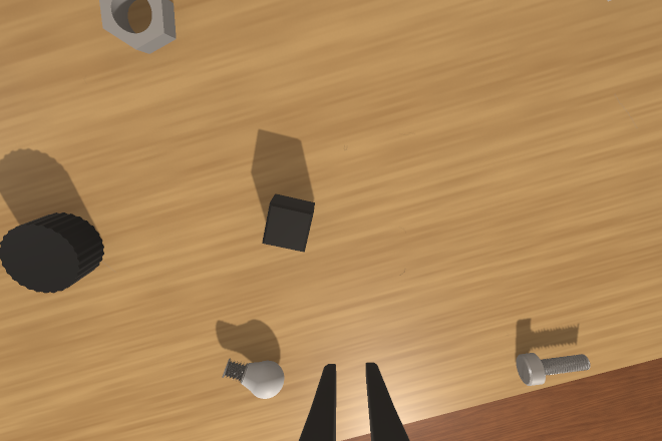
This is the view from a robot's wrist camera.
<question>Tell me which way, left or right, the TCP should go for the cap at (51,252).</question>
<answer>That's left.</answer>
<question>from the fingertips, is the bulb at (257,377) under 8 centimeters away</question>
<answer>no</answer>
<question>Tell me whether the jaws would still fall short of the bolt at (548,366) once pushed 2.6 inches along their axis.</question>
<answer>yes</answer>
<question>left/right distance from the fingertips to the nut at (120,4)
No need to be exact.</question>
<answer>10 centimeters to the left or so.</answer>
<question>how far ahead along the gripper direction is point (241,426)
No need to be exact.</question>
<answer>Approximately 10 centimeters.</answer>
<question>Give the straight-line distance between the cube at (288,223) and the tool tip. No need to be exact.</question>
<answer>It measures 9 centimeters.</answer>
